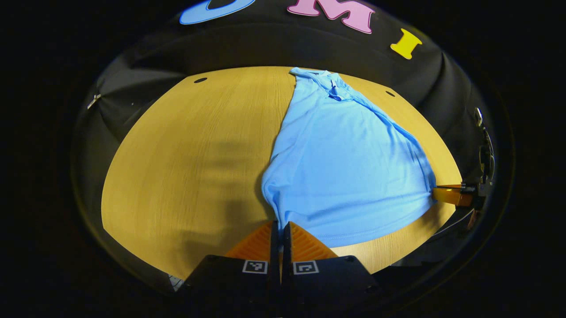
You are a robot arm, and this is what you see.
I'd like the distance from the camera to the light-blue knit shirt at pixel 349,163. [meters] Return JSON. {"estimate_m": 0.188}
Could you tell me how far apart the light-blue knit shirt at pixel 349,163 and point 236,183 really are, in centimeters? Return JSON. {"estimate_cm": 15.8}
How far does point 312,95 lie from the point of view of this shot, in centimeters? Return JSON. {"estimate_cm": 28.6}
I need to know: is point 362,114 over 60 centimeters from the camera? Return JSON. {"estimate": false}
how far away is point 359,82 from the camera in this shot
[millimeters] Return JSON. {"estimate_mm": 441}
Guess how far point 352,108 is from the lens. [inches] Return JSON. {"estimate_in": 10.8}
